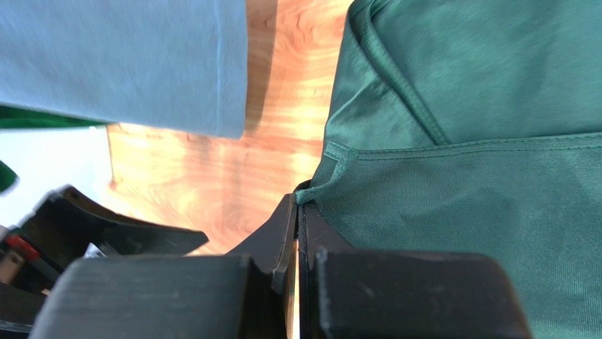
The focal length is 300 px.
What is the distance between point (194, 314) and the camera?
0.030 m

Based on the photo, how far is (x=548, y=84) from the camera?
0.462ft

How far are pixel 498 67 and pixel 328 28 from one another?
0.413ft

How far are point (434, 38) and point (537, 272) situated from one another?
14.1 cm

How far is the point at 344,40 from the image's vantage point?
21.1 cm

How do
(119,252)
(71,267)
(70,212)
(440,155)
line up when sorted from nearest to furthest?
(71,267), (440,155), (70,212), (119,252)

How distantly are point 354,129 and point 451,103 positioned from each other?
60 mm

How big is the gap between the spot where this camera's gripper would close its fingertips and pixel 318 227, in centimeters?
4.8

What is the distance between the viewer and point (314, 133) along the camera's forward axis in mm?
251

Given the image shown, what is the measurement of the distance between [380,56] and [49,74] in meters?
0.201

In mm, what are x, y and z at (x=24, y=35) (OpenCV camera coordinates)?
(-147, -72, 162)

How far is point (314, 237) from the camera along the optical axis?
0.304ft

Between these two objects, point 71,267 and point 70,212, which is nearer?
point 71,267

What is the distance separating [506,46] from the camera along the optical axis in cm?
15.6

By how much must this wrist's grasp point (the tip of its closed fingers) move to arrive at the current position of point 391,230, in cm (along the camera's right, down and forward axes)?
(5.2, 1.7, 1.8)

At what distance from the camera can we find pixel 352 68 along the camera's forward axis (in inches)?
8.10

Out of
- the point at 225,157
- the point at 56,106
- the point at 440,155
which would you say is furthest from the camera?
the point at 225,157

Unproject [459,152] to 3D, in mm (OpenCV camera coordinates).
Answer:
(83, -8, 155)

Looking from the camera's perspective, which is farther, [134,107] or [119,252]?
[119,252]

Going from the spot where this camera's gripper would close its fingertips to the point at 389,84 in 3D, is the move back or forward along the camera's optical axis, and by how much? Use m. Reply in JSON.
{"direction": "forward", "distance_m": 0.047}

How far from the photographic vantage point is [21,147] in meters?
0.528

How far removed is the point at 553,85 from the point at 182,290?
7.00 inches

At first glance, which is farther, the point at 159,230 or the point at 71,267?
the point at 159,230

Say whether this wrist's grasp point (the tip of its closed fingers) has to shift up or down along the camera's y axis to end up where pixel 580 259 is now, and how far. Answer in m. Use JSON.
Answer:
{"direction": "down", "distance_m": 0.025}

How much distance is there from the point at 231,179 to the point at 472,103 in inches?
9.29

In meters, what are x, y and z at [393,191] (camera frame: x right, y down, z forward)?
(0.052, 0.012, 0.163)

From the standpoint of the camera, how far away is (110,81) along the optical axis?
19.5 cm
